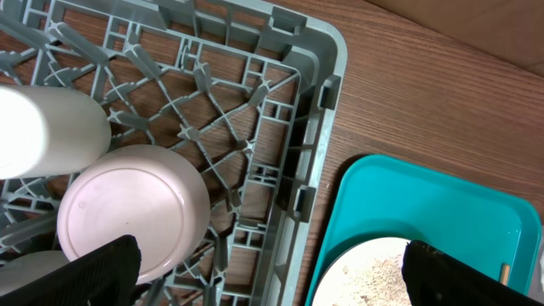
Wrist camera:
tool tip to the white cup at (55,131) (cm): 16.9
